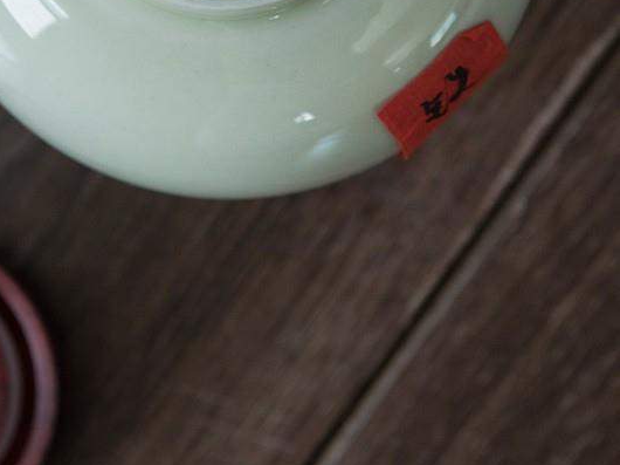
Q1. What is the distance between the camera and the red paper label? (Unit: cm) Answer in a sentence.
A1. The red paper label lies at roughly 30.6 cm from the camera.

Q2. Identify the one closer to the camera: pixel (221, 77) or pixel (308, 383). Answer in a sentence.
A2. Of pixel (221, 77) and pixel (308, 383), the camera is closer to pixel (221, 77).

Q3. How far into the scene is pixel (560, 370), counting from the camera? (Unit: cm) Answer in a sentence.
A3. Pixel (560, 370) appears at a camera distance of 39.2 cm.

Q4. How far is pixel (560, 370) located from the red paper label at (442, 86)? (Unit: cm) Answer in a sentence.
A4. The segment joining pixel (560, 370) and the red paper label at (442, 86) has a length of 11.5 cm.

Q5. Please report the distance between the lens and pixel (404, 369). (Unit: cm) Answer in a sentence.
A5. The distance from the camera to pixel (404, 369) is 39.2 cm.

